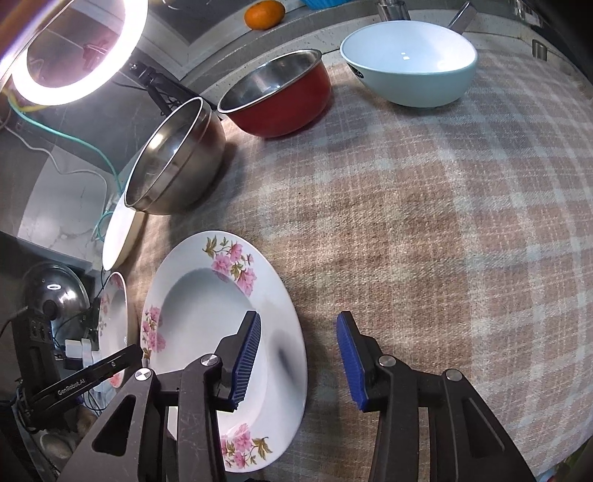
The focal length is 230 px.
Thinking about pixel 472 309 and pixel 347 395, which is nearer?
pixel 472 309

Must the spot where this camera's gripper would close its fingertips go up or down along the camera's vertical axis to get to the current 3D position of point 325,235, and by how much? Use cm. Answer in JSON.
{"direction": "up", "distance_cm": 5.2}

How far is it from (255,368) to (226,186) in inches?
6.80

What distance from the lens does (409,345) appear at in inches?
4.48

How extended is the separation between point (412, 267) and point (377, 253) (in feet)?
0.079

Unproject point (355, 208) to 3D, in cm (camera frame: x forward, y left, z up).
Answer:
(15.0, -4.0, 3.4)

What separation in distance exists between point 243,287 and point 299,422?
93 mm

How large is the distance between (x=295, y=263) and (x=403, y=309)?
0.078 m

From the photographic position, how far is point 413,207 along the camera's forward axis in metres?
0.132

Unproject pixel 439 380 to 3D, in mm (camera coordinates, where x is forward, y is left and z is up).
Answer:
(67, -55, -47)

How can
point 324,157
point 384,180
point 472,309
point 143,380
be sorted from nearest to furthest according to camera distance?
point 143,380, point 472,309, point 384,180, point 324,157

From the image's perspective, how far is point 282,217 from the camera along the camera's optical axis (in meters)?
0.173

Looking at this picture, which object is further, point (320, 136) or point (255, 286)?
point (320, 136)

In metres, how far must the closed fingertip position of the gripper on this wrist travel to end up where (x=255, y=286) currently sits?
0.036

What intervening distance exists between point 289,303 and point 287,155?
0.134m

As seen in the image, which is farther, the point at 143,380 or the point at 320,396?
the point at 320,396

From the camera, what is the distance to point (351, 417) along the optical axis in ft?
0.381

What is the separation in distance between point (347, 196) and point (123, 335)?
0.373 metres

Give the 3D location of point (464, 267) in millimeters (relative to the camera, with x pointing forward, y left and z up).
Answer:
(109, -98, -5)

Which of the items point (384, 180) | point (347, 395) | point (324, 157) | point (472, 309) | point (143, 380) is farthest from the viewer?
point (324, 157)

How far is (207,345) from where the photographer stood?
0.172m

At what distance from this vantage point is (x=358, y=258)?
0.142 m

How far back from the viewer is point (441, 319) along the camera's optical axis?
109mm

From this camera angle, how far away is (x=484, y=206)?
0.108m

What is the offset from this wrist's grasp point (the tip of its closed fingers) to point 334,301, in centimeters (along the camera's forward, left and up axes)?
(1.3, -2.2, 0.9)

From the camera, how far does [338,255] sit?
0.148m

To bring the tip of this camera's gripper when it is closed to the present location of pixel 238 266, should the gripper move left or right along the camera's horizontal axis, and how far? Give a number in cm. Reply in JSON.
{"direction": "left", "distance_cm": 4.2}
